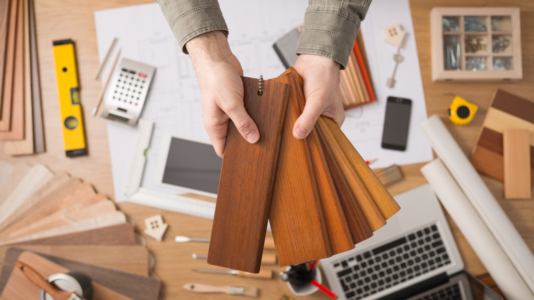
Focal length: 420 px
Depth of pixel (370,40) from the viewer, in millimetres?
Around 834 mm.

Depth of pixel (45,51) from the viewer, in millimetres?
Around 860 mm.

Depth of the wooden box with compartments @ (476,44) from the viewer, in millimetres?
Around 804 mm.

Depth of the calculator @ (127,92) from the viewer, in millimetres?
Around 836 mm.

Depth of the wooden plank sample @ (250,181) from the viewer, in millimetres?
Around 526 mm.

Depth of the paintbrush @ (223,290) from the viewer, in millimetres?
Around 792 mm.

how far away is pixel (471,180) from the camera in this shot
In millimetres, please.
Around 761 mm.

